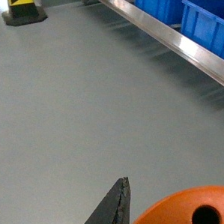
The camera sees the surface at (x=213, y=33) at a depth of 51.6 inches.
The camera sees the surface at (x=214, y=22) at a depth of 50.8 inches.
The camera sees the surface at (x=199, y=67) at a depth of 54.9 inches.
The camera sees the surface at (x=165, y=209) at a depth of 2.6 inches.
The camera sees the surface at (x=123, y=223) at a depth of 3.3 inches.
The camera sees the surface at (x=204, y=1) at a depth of 59.3 inches.
